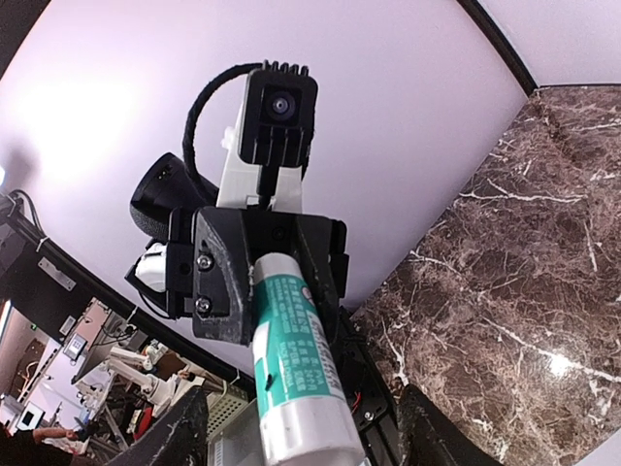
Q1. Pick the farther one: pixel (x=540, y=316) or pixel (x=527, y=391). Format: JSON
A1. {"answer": "pixel (x=540, y=316)"}

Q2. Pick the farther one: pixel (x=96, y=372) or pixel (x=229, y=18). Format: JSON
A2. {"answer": "pixel (x=96, y=372)"}

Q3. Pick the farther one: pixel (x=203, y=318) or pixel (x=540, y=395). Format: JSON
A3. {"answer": "pixel (x=540, y=395)"}

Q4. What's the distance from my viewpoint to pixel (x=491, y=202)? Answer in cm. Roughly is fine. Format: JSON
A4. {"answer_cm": 54}

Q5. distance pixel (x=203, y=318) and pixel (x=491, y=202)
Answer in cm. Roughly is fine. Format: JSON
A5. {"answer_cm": 57}

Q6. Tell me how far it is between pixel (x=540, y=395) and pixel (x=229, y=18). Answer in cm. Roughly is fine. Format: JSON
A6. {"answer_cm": 75}

